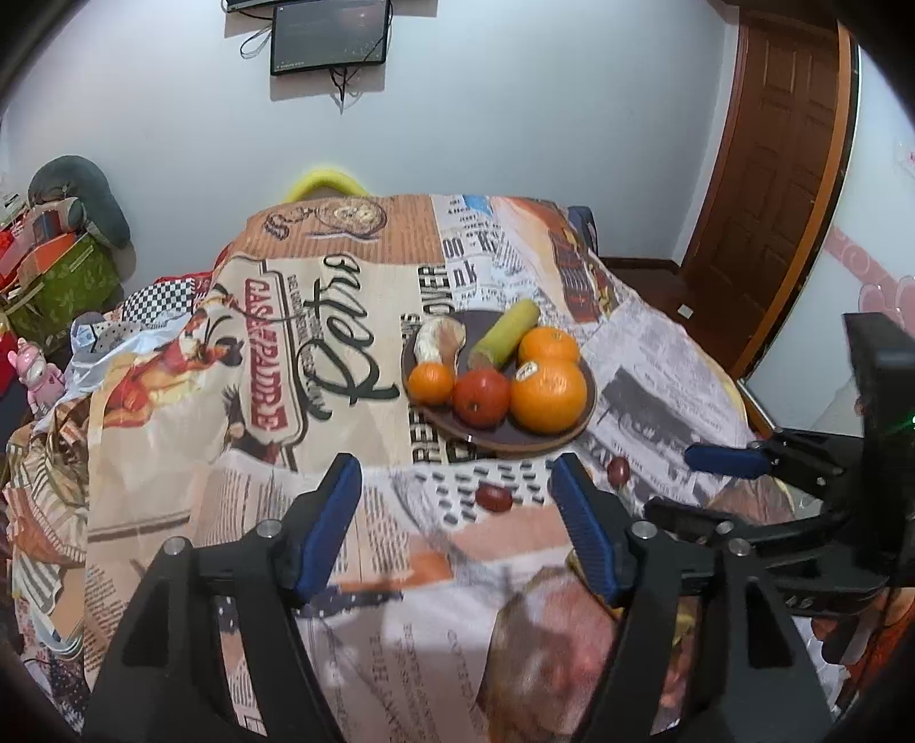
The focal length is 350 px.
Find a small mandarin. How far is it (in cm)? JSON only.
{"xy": [430, 382], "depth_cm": 27.6}
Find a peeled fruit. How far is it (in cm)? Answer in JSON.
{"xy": [438, 340], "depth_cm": 33.8}
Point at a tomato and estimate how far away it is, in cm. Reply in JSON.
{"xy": [482, 398], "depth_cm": 27.4}
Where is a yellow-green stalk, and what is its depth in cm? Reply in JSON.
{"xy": [506, 340], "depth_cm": 34.4}
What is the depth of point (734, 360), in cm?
140.8
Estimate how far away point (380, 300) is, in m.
0.437
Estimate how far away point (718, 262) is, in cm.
163.3
